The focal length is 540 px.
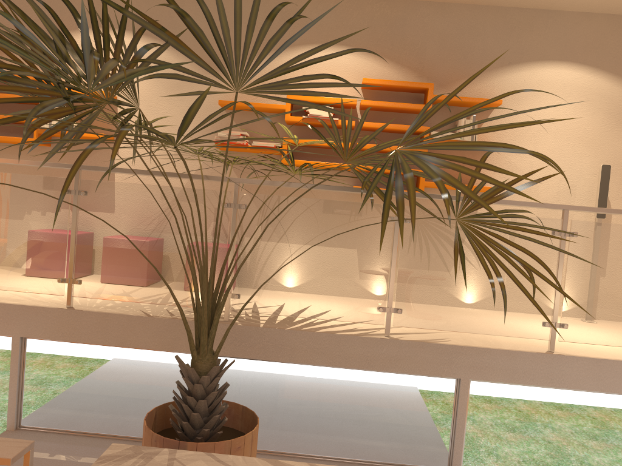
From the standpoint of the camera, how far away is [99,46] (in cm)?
224

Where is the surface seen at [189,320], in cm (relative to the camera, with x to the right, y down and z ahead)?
(-75, 54, 332)

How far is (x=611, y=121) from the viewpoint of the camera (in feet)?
15.0

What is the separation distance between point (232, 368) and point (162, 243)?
0.89m

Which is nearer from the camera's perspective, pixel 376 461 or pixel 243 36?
pixel 376 461

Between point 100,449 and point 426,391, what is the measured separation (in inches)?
78.8

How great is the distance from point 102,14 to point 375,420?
265cm

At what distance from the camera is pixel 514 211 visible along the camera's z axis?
2.73 meters

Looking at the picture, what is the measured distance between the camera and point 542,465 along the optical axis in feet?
10.8

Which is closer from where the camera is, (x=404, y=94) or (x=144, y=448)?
(x=144, y=448)

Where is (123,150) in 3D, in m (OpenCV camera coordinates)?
(-1.66, -0.73, 4.76)

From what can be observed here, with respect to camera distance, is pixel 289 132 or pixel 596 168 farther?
pixel 596 168

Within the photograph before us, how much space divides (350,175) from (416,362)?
1942 millimetres

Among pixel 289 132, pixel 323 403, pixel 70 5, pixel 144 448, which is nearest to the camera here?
pixel 70 5

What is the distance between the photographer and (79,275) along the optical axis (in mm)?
3360

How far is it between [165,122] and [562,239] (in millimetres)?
3430

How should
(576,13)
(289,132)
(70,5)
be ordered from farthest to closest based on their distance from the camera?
1. (576,13)
2. (289,132)
3. (70,5)

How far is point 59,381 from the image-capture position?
340 centimetres

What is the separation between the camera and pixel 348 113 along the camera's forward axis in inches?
184

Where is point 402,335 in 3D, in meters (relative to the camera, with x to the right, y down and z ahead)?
(0.57, 0.65, 3.38)

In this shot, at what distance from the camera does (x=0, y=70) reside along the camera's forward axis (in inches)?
91.5

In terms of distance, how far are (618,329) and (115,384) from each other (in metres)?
3.10

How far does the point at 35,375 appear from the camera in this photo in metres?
3.41
